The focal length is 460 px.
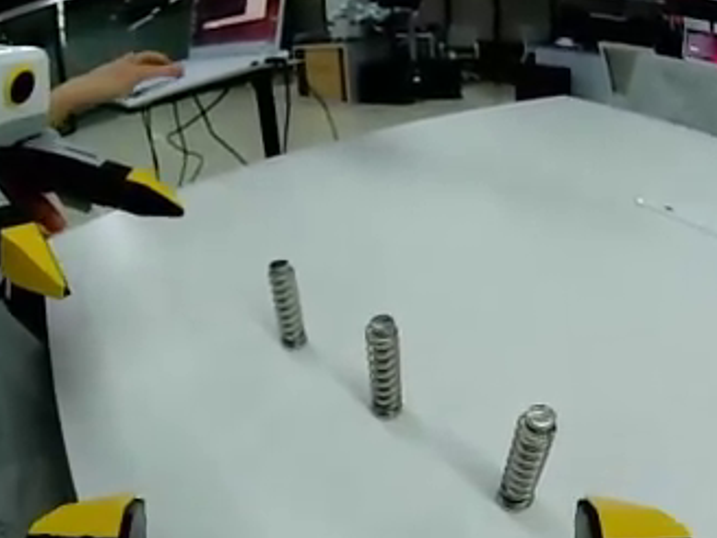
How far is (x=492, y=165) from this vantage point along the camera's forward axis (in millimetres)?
598

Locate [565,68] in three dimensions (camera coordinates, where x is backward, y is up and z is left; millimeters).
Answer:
(-4058, 2055, -2086)

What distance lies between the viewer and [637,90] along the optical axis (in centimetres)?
107.9

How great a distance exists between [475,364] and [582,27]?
5.487 m

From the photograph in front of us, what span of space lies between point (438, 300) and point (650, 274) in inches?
7.53

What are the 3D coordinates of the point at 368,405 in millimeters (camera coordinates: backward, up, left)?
(-245, -74, -6)

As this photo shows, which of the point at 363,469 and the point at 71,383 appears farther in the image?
the point at 71,383

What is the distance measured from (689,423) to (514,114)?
81.4cm

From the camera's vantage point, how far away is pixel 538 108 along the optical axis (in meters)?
0.960

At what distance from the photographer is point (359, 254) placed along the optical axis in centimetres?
39.7

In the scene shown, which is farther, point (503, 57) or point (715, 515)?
point (503, 57)

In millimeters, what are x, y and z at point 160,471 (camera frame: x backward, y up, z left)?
(-211, -105, 104)

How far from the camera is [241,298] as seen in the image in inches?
13.89

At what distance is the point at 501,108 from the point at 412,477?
0.920 meters

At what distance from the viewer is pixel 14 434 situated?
0.727 feet

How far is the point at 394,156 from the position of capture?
65.1cm

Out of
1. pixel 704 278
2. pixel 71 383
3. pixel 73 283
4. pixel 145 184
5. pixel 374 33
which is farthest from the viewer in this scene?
pixel 374 33

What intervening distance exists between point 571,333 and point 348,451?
0.547ft

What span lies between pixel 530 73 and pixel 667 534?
5025 mm

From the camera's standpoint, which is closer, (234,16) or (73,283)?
(73,283)

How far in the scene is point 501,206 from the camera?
473 mm

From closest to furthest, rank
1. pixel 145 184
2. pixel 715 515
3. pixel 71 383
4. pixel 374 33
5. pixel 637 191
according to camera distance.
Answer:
pixel 715 515, pixel 145 184, pixel 71 383, pixel 637 191, pixel 374 33

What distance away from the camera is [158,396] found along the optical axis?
262 mm
